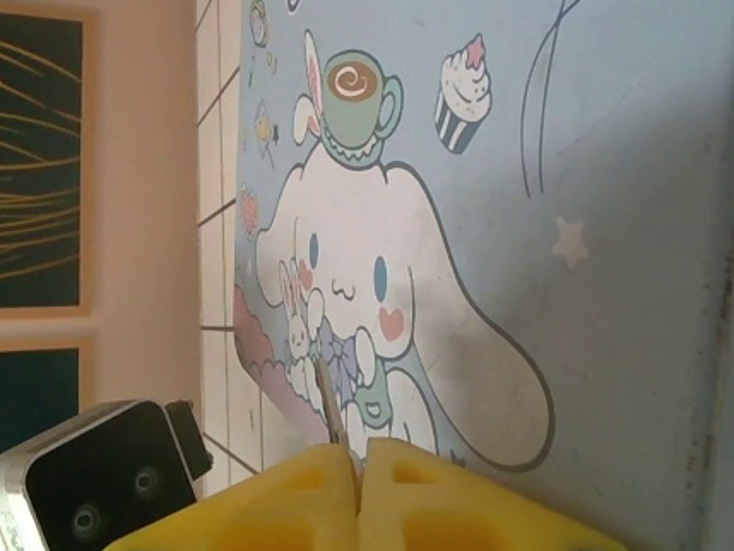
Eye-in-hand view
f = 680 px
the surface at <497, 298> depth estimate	8.7 centimetres
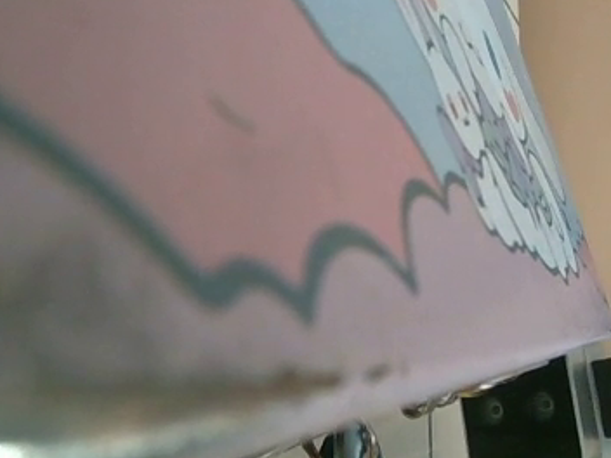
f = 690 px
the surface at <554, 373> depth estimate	19.8 centimetres
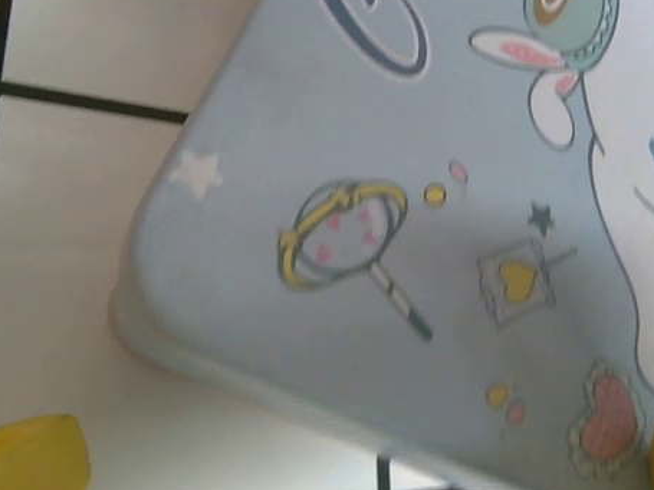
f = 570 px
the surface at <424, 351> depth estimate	7.8 centimetres
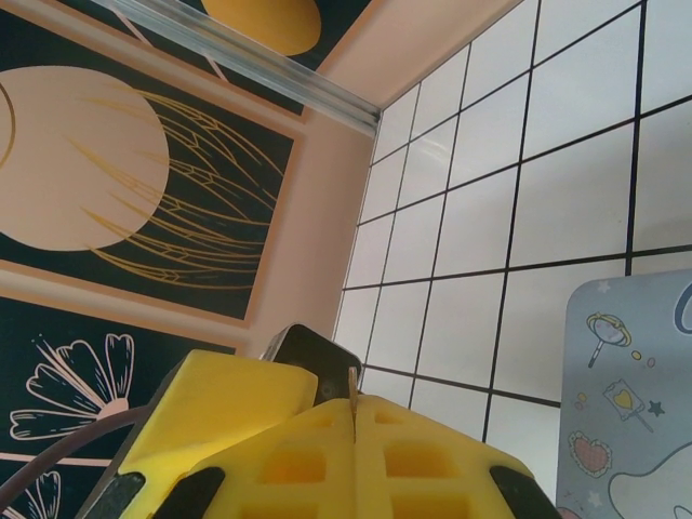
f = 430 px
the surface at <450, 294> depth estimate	41.2 centimetres
